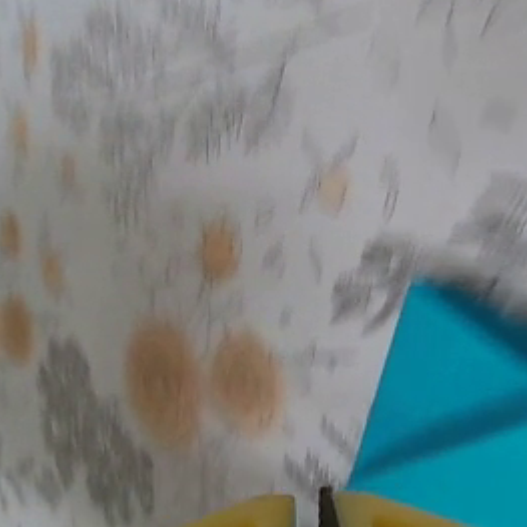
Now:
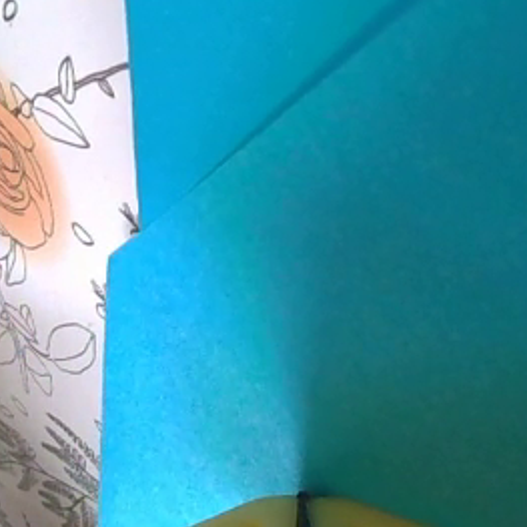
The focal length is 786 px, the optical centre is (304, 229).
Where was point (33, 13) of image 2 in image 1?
[299, 322]
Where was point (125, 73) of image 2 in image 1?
[344, 359]
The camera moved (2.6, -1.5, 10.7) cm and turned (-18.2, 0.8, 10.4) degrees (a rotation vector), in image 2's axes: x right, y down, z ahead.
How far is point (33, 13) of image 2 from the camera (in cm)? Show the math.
In image 1: (299, 322)
Lens distortion: small
Without the rotation = (299, 322) rotated by (18.2, -0.8, -10.4) degrees = (282, 72)
Shift in x = 282 - 33 = 249 px
Pixels from centre = 282 - 304 = -22 px
Depth = (focal length × move right - pixels from centre × move ahead) / shift = (786 × 2.6 - (-22) × 10.7) / 249 = (2043.6 - (-235.4)) / 249 = 2279 / 249 = 9.2 cm
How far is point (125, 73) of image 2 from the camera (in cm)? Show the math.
In image 1: (344, 359)
Lens distortion: small
Without the rotation = (344, 359) rotated by (18.2, -0.8, -10.4) degrees = (333, 100)
Shift in x = 333 - 125 = 208 px
Pixels from centre = 333 - 304 = 29 px
Depth = (focal length × move right - pixels from centre × move ahead) / shift = (786 × 2.6 - 29 × 10.7) / 208 = (2043.6 - 310.3) / 208 = 1733.3 / 208 = 8.3 cm
